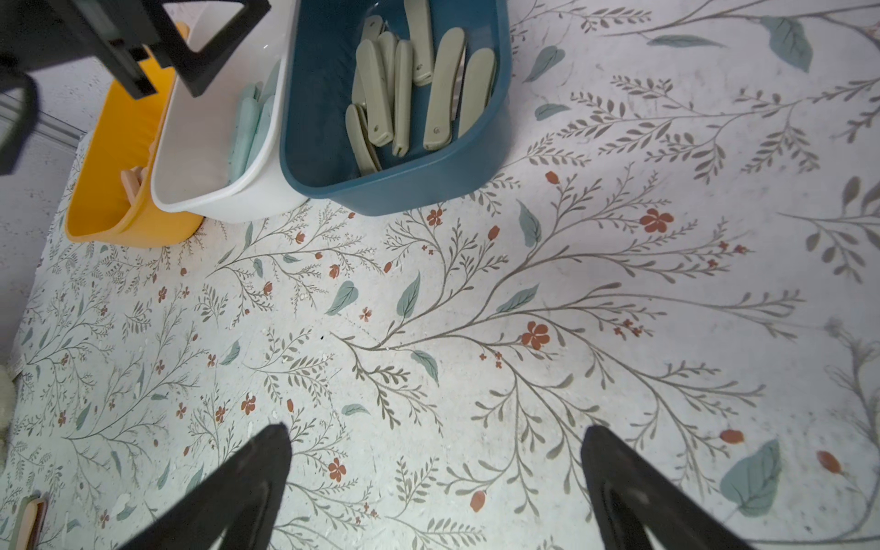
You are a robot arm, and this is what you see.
To approach the floral table cover at (646, 289), should a gripper at the image's centre head left or right in the picture? -> Right.
Should a planner that only sees the left half of the picture be able to grasp the floral table cover at (646, 289)? -> No.
